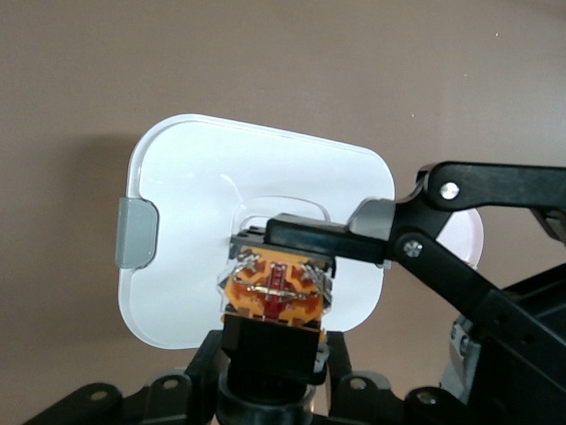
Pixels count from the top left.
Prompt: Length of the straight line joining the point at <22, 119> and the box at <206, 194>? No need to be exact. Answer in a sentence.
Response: The distance from the point at <22, 119> to the box at <206, 194> is 24 centimetres.

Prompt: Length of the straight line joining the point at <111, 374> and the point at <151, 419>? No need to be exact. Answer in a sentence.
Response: The distance from the point at <111, 374> to the point at <151, 419> is 49 centimetres.

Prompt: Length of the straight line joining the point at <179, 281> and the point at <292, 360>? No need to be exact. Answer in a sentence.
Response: The distance from the point at <179, 281> to the point at <292, 360> is 26 centimetres.

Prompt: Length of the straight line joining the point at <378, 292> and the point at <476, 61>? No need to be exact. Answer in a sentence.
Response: The distance from the point at <378, 292> to the point at <476, 61> is 55 centimetres.

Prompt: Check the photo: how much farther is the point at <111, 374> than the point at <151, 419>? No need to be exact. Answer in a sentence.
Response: From the viewpoint, the point at <111, 374> is farther than the point at <151, 419> by approximately 42 centimetres.

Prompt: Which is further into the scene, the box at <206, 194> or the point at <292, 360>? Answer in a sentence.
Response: Depth comparison of the box at <206, 194> and the point at <292, 360>: the farther is the box at <206, 194>.

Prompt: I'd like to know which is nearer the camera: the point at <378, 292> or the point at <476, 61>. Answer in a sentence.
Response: Comparing the point at <378, 292> and the point at <476, 61>, the smaller distance from the camera belongs to the point at <378, 292>.

